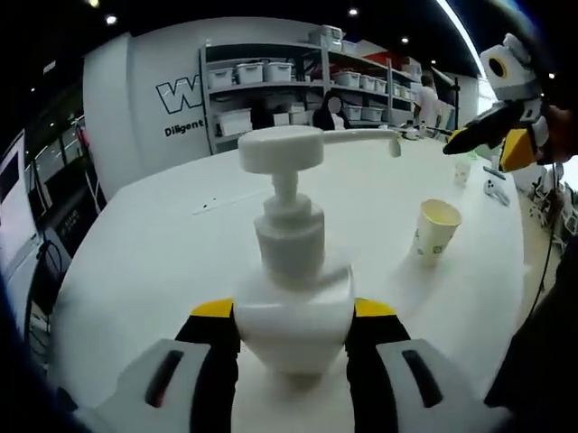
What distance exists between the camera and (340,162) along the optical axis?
0.670 meters

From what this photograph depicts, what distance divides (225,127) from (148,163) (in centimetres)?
118.8

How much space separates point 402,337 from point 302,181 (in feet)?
1.635

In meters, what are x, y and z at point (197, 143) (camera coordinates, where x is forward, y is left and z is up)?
(2.283, 1.345, 1.026)

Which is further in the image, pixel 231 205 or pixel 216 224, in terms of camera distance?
pixel 231 205

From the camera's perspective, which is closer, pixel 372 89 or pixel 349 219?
pixel 349 219

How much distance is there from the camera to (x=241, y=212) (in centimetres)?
41.4

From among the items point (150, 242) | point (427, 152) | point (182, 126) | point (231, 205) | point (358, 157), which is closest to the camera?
point (150, 242)

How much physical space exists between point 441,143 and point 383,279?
1.683 meters

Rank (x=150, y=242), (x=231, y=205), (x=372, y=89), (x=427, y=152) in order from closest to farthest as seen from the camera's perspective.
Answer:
1. (x=150, y=242)
2. (x=231, y=205)
3. (x=427, y=152)
4. (x=372, y=89)

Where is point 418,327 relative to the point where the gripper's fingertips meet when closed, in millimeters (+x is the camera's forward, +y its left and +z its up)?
(40, -152, -82)

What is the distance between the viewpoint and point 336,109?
2201 millimetres

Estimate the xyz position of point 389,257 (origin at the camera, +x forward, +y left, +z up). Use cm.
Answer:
(27.0, -15.1, -6.3)

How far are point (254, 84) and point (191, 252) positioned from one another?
216.6 cm

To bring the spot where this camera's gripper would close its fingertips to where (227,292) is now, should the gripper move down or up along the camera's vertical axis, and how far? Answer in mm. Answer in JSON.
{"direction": "down", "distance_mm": 53}

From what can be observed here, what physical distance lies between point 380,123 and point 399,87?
977 millimetres

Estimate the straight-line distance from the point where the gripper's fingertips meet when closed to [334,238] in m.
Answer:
0.209

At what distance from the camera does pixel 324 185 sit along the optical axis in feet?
1.658

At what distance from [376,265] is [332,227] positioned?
0.372ft

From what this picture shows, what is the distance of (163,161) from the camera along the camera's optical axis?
6.834 feet

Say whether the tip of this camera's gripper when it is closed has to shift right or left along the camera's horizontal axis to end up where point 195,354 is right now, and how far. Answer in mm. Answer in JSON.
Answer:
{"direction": "left", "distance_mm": 35}

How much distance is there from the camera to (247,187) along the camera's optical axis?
1.745ft

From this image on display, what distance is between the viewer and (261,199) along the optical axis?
456mm

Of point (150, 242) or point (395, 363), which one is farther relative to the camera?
point (150, 242)

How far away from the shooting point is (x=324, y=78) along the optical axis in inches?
87.70

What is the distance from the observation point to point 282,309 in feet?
0.258

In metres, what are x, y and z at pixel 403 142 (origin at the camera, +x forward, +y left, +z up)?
(1.088, -0.753, 0.519)
